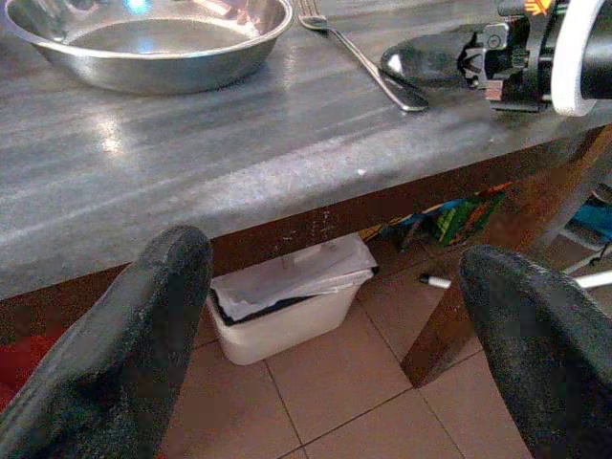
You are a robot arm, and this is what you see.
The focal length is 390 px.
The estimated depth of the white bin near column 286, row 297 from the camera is 69.6 cm.
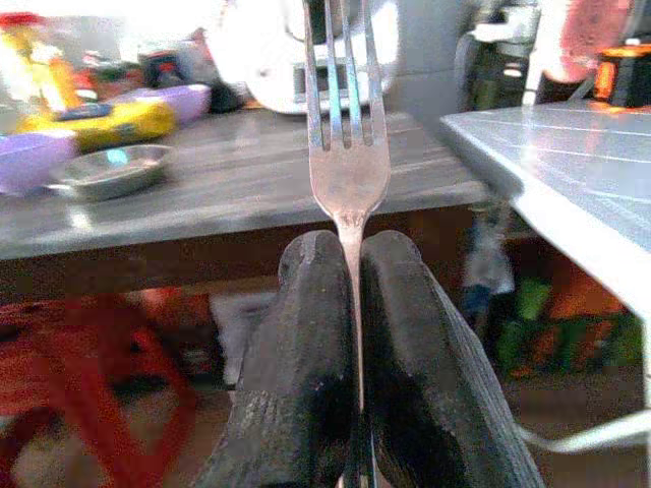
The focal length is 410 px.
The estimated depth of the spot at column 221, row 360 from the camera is 115.0 cm.
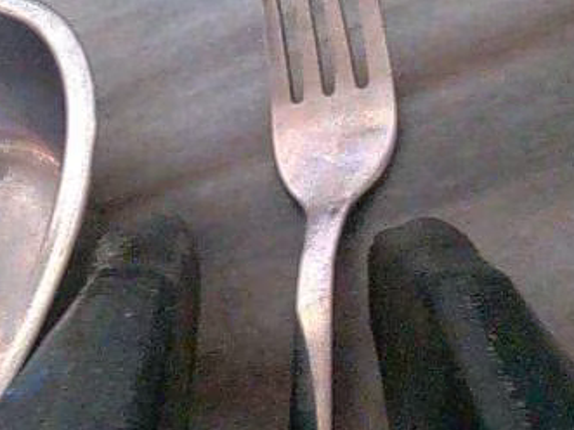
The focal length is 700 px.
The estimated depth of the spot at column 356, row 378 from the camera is 9.4 cm.
